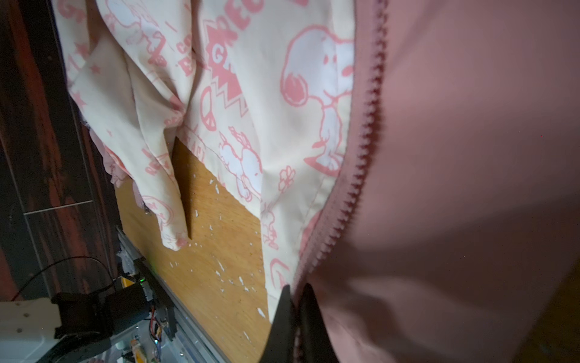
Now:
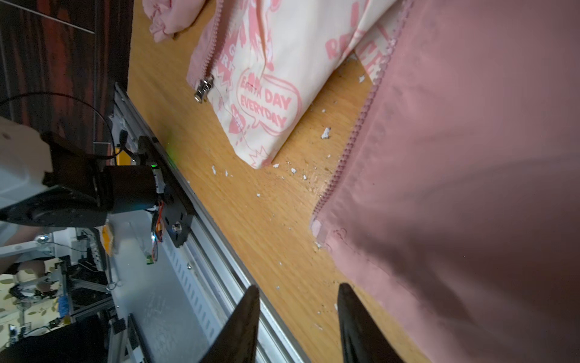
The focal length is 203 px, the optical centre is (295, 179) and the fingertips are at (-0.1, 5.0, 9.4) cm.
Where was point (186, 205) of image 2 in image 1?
[165, 301]
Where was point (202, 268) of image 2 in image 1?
[190, 352]
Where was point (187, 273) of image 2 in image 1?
[181, 359]
